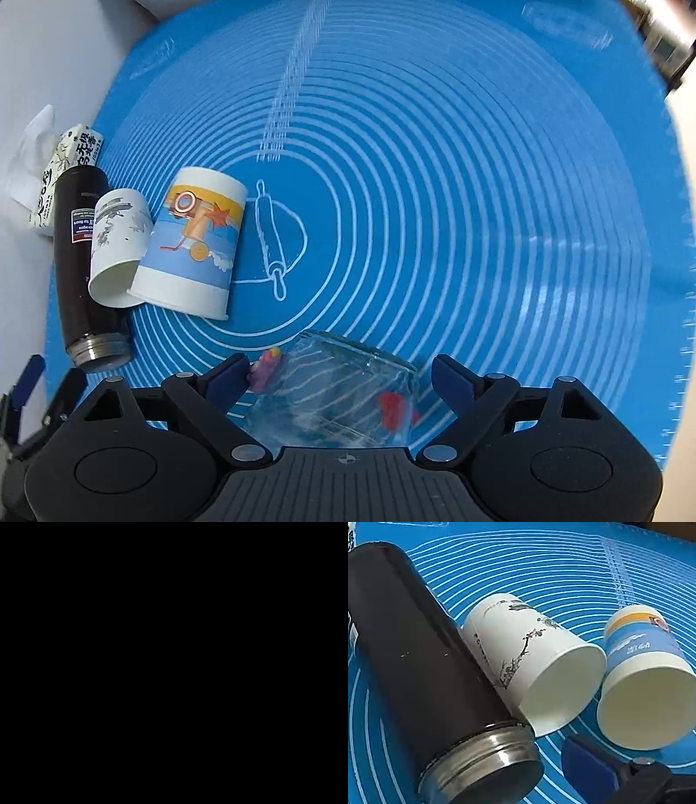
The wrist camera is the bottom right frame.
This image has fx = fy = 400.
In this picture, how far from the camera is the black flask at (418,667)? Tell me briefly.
Estimated at 19.9 centimeters.
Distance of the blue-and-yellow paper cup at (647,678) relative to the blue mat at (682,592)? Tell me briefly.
My estimate is 26.2 centimeters.
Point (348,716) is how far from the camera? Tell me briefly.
The camera is 23.8 centimeters from point (348,716).
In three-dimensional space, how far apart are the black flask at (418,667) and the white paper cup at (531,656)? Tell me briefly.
It comes to 6.2 centimeters.
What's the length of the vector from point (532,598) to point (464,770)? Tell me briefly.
Approximately 23.8 centimeters.
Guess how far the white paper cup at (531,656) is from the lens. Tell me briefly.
Around 22.2 centimeters.
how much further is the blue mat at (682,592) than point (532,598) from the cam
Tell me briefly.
My estimate is 6.8 centimeters.
